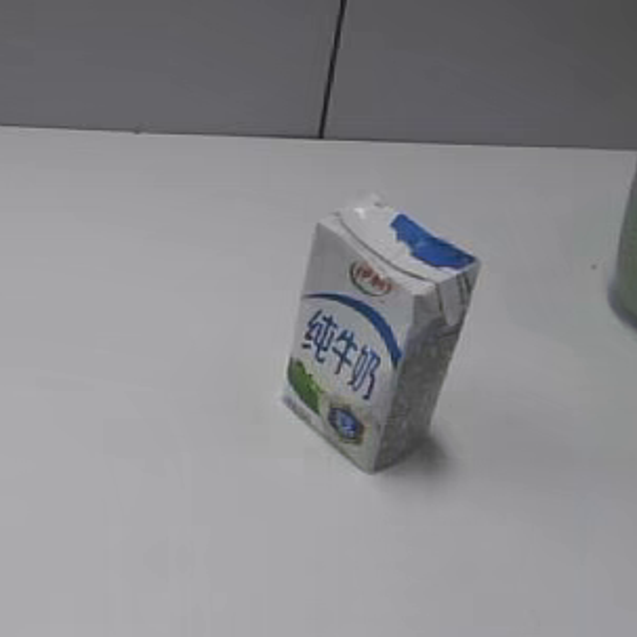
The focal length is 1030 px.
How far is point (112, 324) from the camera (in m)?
0.56
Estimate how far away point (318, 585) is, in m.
0.44
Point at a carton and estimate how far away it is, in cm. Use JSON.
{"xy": [387, 286], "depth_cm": 42.6}
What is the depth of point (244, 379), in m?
0.53
